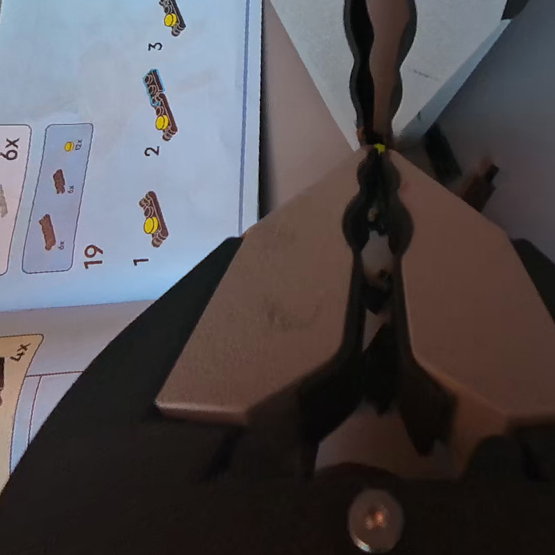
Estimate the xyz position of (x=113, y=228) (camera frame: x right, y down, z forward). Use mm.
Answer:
(-53, -19, 175)

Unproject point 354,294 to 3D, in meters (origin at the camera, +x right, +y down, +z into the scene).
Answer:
(0.015, 0.003, 0.086)

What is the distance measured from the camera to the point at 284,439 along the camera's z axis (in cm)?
7.5

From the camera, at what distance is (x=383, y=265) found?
6.10 inches

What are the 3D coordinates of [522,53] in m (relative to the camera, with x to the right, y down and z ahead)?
(0.091, -0.083, 0.147)

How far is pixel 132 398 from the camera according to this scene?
0.076 meters

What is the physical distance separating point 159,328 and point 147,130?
114mm

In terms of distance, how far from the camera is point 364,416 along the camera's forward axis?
0.154 m

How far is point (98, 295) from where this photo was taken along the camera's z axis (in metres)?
0.176

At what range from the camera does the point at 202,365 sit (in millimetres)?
78

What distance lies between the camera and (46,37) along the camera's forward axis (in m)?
0.192

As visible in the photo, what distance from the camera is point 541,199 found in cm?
14.3

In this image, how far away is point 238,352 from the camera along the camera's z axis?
79mm
